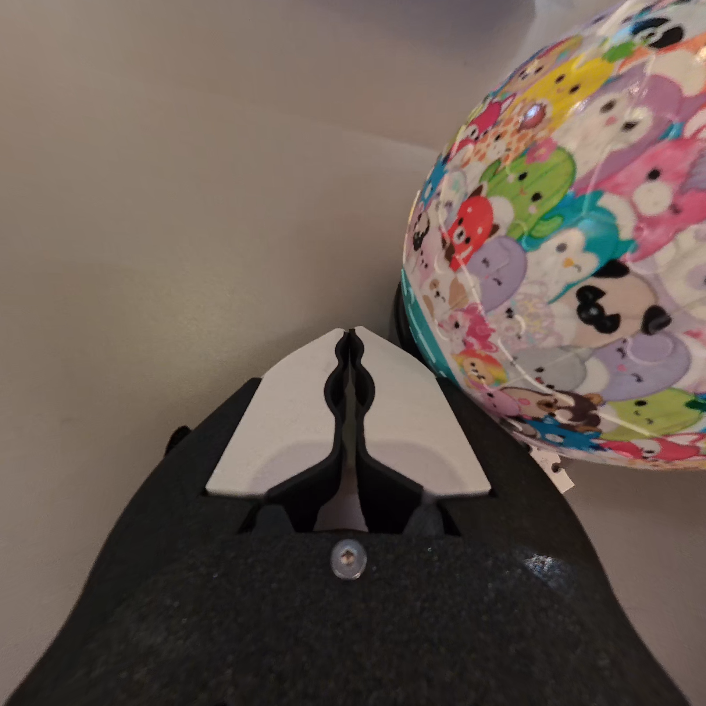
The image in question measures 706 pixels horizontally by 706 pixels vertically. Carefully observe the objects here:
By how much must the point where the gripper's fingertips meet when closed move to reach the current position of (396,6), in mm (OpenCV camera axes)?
(29, -215, 49)

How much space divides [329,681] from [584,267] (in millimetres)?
78

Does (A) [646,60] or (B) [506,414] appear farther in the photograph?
(B) [506,414]

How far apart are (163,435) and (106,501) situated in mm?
30

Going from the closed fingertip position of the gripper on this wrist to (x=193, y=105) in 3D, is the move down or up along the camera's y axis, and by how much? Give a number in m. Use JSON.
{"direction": "up", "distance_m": 0.114}

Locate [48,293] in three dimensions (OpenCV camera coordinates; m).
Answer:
(-0.124, -0.024, 0.121)

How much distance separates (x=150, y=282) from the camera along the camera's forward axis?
0.131m

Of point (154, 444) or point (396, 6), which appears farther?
point (396, 6)

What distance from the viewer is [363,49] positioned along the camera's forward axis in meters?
0.180

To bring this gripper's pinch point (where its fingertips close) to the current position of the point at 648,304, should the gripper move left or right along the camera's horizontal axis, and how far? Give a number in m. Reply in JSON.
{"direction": "right", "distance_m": 0.055}

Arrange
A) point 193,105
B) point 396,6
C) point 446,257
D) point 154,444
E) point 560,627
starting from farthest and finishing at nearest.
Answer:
point 396,6 → point 193,105 → point 154,444 → point 446,257 → point 560,627

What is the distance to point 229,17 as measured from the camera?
161 millimetres

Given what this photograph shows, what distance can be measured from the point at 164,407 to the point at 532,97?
15.5 centimetres

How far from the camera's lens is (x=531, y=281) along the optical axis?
0.064 metres

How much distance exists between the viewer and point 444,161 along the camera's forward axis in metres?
0.087

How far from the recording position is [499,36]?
0.212 meters

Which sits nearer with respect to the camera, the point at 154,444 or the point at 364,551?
the point at 364,551

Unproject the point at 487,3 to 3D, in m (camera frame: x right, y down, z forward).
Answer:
(0.097, -0.252, 0.214)

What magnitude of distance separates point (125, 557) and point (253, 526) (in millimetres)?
22

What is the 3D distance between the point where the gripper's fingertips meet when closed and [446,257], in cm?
7.1

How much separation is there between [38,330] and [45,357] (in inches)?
0.45

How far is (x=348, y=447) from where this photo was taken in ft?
0.462

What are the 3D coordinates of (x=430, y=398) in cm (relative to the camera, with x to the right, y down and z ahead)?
(2.3, 1.3, 8.8)

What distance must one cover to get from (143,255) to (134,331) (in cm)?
3.5

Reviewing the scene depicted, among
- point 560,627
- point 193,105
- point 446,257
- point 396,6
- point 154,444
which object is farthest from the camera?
point 396,6

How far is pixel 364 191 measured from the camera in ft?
0.542

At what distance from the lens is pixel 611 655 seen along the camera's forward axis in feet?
0.135
